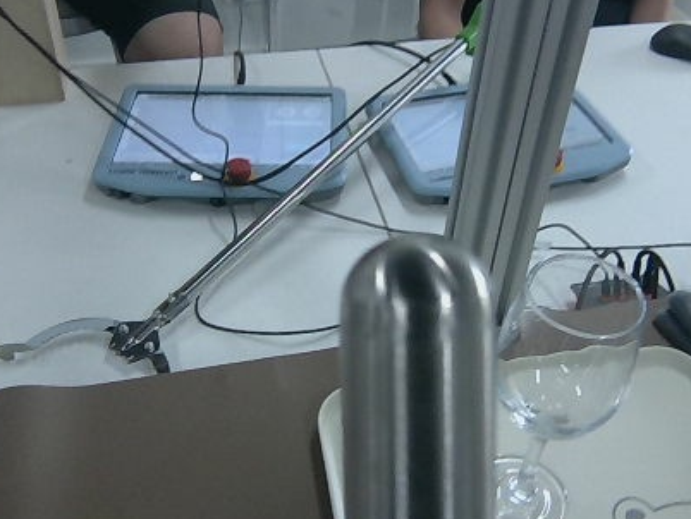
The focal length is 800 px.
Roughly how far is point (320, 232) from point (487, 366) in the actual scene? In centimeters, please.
~75.3 cm
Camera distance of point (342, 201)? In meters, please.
~0.886 m
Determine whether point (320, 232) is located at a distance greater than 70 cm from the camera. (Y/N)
Y
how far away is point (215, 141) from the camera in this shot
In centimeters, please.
~91.0 cm
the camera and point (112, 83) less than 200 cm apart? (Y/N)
Y
